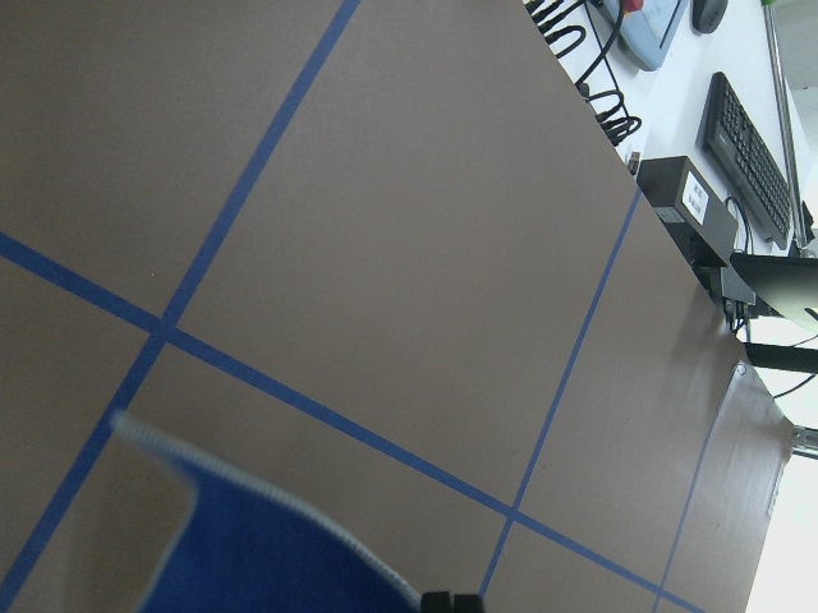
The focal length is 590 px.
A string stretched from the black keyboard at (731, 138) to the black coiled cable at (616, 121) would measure 44.3 cm.
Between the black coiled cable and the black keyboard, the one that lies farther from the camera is the black keyboard.
